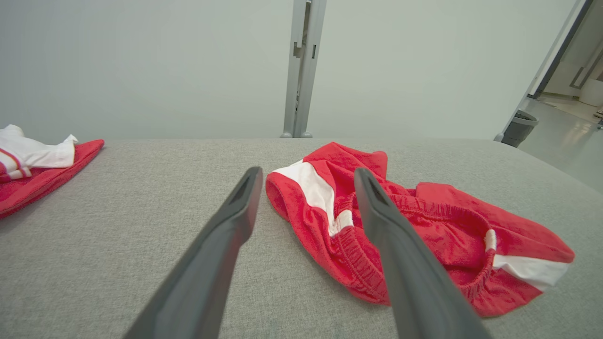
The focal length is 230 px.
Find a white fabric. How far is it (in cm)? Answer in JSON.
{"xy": [539, 272], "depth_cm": 19.3}
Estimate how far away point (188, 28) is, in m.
0.521
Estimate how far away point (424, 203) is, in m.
0.220
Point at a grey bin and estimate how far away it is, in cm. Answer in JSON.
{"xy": [524, 121], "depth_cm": 103.0}
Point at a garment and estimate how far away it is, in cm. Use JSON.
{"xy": [505, 258], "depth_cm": 21.0}
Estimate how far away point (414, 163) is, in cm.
39.3
